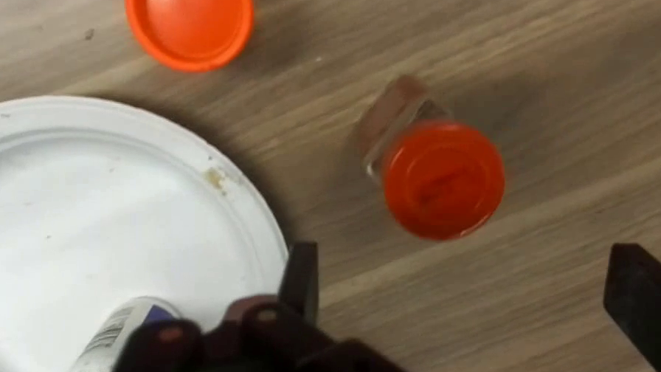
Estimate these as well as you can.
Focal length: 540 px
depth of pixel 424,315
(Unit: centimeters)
33.1

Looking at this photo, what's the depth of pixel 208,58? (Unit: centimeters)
23.0

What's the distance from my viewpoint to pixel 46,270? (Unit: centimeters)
31.7

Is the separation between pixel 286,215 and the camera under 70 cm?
Yes.

